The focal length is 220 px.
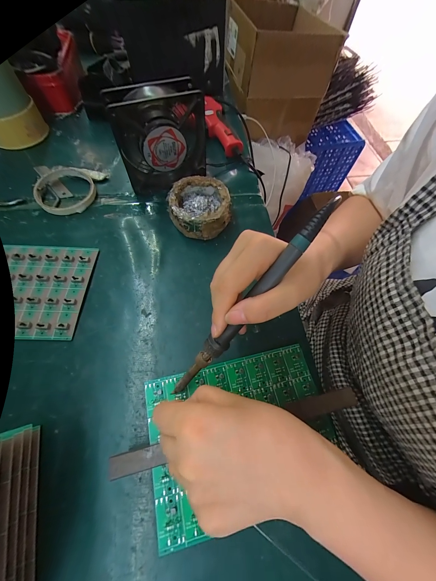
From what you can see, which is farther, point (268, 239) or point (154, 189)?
point (154, 189)

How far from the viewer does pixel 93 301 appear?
27.5 centimetres

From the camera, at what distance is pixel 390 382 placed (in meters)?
0.160

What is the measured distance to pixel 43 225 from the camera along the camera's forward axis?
318mm

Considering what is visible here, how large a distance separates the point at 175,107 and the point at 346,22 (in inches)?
102.81

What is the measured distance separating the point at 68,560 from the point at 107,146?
53.8cm

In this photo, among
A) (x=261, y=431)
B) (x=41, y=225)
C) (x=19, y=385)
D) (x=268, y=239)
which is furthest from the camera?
(x=41, y=225)

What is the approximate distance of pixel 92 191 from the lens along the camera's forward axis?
33.7 centimetres

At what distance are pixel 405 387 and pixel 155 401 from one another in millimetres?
203

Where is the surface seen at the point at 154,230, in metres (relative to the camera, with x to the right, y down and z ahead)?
(-0.091, -0.086, 0.322)

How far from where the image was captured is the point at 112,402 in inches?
8.90

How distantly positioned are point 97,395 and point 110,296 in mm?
112

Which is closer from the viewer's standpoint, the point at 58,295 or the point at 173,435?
the point at 173,435

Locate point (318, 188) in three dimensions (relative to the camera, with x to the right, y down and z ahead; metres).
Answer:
(0.511, -0.516, 1.134)

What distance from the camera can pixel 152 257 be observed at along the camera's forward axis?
30.6 cm

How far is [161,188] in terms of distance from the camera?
14.16 inches

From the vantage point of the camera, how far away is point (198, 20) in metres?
0.379

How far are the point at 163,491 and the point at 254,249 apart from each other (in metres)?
0.213

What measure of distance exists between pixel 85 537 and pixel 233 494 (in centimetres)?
15.0

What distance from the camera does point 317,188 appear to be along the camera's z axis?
1.132 meters

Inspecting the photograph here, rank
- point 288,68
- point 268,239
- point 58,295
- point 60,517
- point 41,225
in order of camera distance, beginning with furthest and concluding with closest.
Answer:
point 288,68
point 41,225
point 58,295
point 60,517
point 268,239

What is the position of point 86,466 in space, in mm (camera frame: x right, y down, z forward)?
(-119, 159, 203)

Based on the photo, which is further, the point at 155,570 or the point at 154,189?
the point at 154,189
